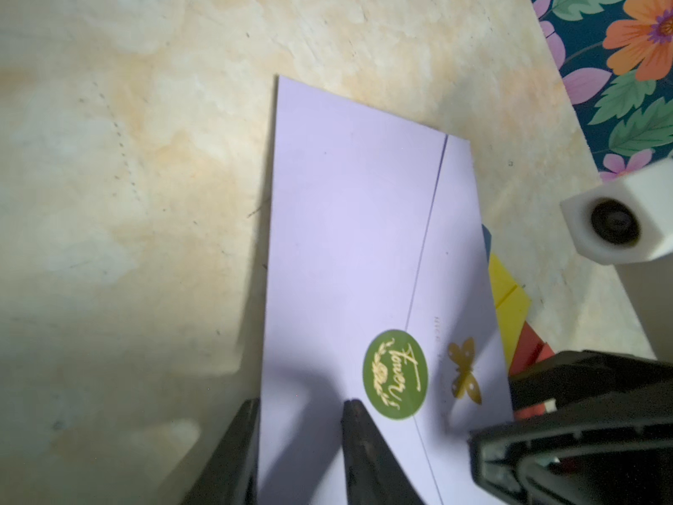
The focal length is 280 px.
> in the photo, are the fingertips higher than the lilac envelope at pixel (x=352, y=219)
No.
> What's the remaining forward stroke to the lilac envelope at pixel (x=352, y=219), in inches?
Close to 1.9in.
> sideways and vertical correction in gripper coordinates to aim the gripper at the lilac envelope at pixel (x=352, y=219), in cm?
Go 1.9cm right and 4.7cm up.
